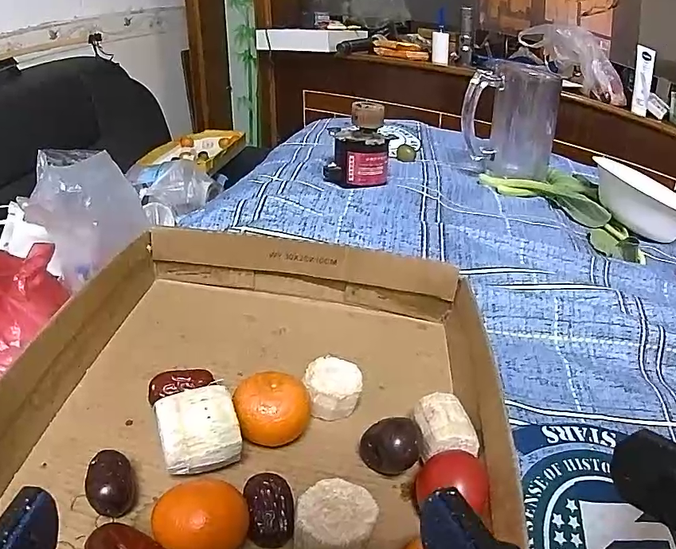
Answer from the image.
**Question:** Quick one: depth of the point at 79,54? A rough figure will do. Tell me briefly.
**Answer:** Approximately 45 inches.

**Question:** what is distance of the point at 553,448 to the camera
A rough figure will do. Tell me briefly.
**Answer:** 9 inches.

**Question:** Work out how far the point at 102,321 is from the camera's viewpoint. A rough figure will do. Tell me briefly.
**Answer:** Maybe 10 inches.

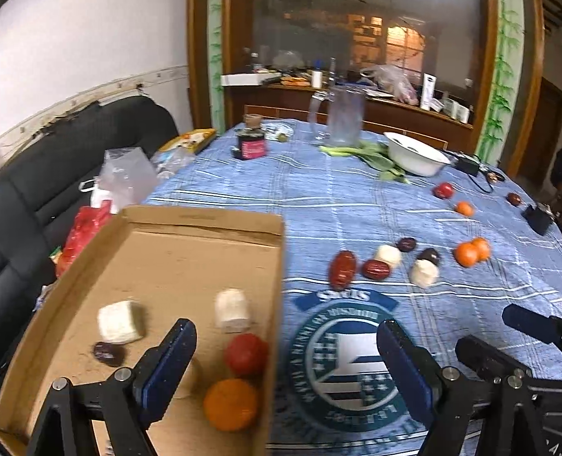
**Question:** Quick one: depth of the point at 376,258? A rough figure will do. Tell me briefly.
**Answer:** Approximately 10 inches.

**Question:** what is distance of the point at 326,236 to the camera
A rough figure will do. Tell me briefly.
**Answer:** 12 inches.

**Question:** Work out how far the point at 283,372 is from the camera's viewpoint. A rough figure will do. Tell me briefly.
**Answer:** Maybe 7 inches.

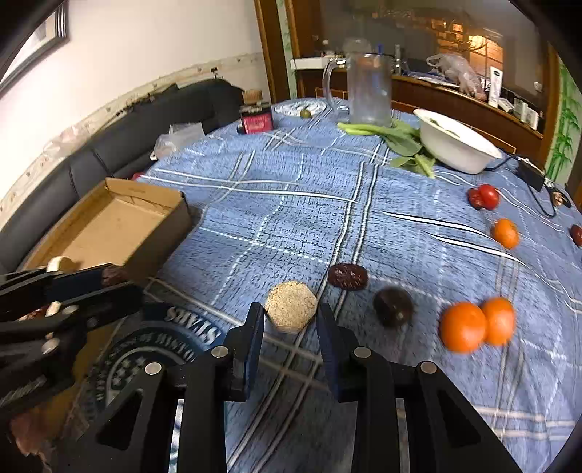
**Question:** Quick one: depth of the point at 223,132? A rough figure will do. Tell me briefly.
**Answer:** Approximately 15 inches.

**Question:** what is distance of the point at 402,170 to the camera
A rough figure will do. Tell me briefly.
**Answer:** 9 inches.

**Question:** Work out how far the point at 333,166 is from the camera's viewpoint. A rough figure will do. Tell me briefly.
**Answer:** Maybe 10 inches.

